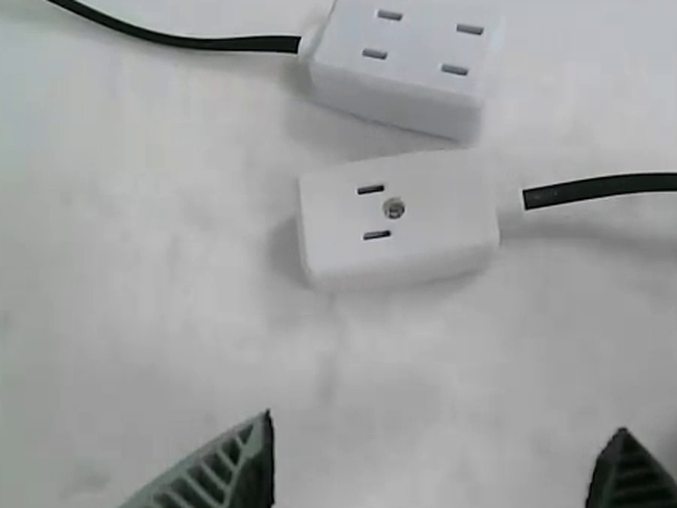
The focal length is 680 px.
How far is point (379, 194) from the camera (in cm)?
16.0
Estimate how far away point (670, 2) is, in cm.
16.4
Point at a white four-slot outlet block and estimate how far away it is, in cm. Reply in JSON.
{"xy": [403, 57], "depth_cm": 16.4}
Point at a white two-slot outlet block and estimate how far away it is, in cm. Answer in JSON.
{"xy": [396, 224], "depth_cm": 15.8}
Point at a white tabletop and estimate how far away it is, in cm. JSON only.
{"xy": [60, 331], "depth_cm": 17.8}
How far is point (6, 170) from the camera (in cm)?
18.8
